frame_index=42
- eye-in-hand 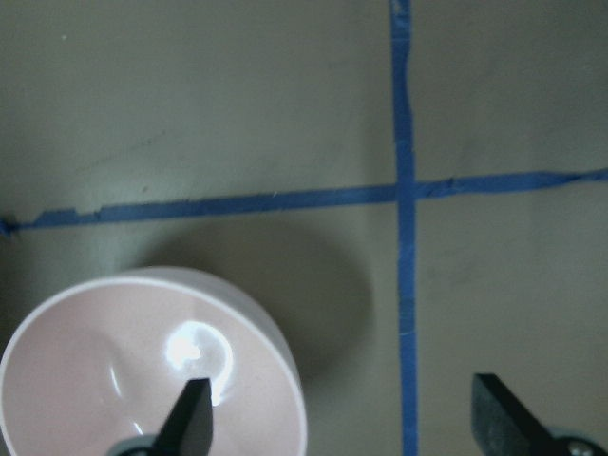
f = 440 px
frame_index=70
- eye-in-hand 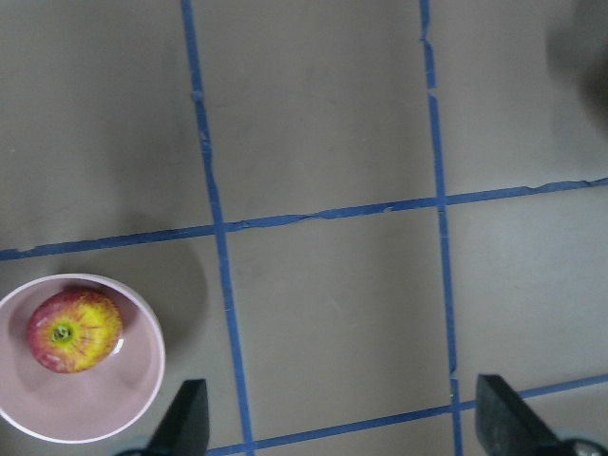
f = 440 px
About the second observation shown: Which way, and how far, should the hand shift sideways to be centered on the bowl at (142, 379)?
It's 16.9 centimeters to the left.
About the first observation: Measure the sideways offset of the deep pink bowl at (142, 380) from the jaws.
Just about 11.4 centimeters to the left.
